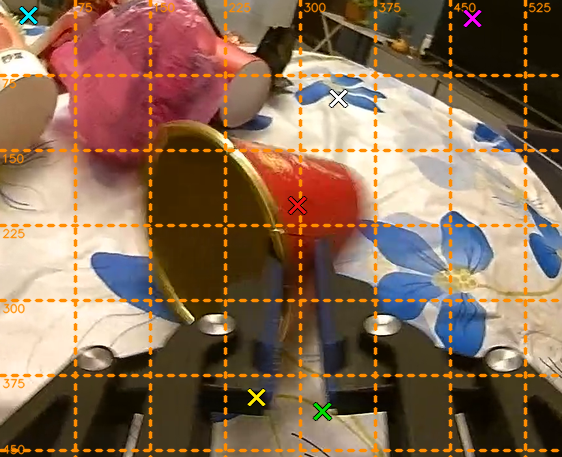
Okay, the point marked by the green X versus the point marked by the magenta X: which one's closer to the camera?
the point marked by the green X

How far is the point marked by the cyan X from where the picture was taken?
112.7 cm

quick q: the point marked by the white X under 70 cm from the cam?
yes

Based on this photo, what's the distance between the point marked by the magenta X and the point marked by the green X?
236.6 cm

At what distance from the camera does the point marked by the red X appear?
12.5 cm

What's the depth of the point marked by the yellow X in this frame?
7.3 cm

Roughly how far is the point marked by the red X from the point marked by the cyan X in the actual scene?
159.4 cm

